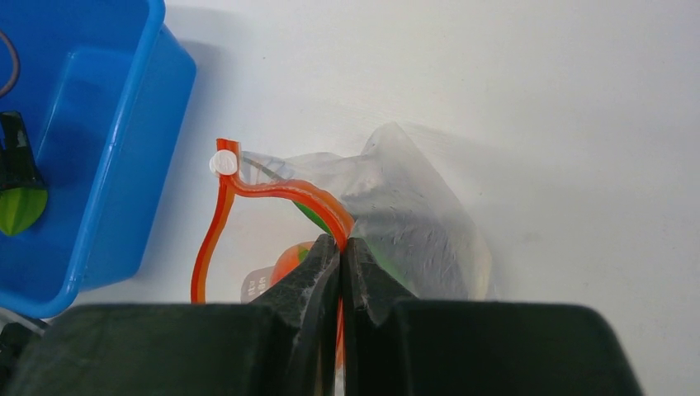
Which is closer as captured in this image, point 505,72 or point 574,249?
point 574,249

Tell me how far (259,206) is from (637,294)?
17.62 inches

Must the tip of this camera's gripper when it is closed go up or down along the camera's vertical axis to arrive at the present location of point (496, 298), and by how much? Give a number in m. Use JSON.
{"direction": "down", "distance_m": 0.097}

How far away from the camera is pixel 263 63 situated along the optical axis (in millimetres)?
509

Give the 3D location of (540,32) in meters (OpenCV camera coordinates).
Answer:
(0.240, -0.204, 0.438)

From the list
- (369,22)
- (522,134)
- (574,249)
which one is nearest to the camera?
(574,249)

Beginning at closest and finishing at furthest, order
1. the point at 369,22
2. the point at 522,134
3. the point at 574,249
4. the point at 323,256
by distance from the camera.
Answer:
the point at 323,256 → the point at 574,249 → the point at 522,134 → the point at 369,22

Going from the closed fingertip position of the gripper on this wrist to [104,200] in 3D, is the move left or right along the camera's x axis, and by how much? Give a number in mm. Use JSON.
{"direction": "left", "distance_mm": 264}

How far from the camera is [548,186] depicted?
0.41 metres

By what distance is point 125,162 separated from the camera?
16.50 inches

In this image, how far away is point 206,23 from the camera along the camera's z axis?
0.54 metres

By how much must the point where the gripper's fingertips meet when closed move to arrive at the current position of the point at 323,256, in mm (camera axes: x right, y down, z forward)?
(-5, 1, -32)

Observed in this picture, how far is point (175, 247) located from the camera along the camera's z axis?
0.49 meters

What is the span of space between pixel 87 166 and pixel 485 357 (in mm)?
656

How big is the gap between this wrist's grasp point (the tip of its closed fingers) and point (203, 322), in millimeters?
117

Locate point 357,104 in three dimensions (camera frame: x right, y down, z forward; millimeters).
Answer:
(13, -122, 471)

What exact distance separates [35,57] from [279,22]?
1.224 feet

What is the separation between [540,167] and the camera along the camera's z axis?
1.356 ft

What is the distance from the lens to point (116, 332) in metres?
0.03

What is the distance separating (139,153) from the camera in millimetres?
441

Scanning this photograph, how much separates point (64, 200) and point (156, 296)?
22.0 cm

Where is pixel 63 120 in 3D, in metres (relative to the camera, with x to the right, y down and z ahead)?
(-0.453, -0.121, 0.562)

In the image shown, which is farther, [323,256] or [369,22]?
[369,22]

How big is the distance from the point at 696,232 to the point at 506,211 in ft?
0.62

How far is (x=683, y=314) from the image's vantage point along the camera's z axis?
36.4cm

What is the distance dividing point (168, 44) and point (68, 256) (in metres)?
0.34
